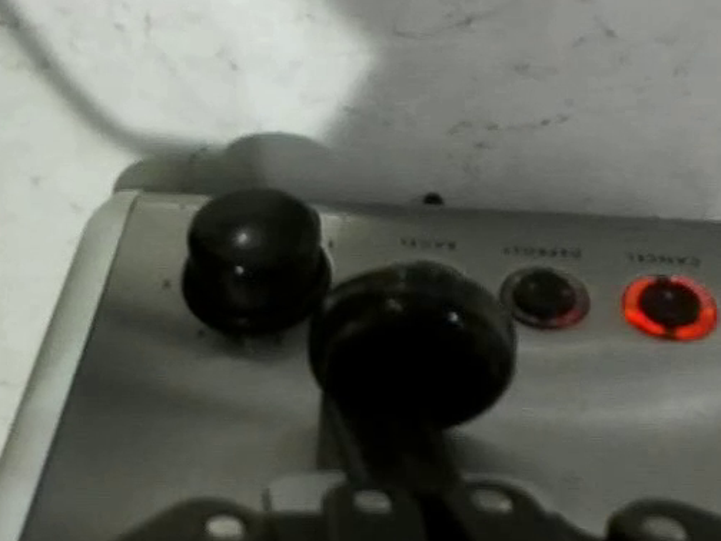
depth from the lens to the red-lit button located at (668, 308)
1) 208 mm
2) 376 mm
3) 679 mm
1

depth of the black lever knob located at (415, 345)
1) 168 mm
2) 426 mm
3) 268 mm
1

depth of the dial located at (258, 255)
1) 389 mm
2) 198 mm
2

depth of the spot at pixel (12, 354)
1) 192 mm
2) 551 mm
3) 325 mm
3

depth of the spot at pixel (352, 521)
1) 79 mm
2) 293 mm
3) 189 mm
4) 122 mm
4

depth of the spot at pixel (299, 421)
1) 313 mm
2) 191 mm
2

